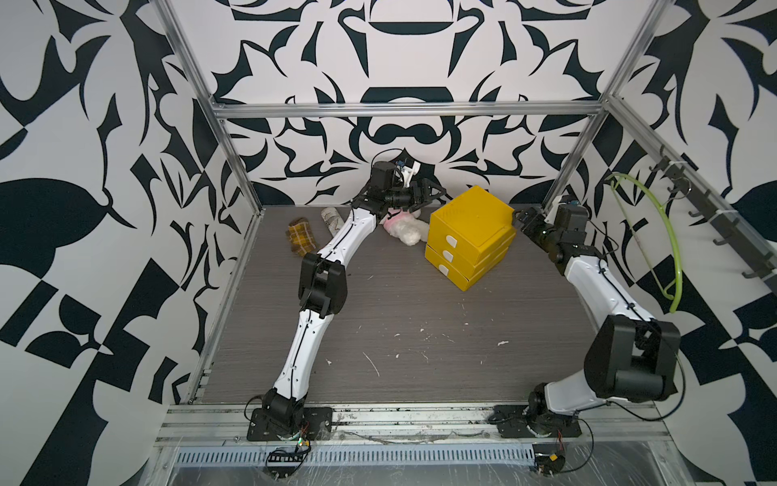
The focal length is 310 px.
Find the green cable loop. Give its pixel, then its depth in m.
(676, 296), 0.675 m
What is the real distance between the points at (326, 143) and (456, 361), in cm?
80.6
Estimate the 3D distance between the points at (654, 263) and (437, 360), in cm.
60.5
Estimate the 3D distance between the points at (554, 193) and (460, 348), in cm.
73.0
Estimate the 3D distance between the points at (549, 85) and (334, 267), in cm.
83.6
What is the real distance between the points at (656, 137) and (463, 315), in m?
0.680
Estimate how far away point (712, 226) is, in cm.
61.1
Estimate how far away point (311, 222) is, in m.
1.172
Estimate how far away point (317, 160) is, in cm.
110.7
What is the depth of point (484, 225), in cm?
87.7
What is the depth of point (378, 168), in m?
0.790
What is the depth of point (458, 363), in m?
0.855
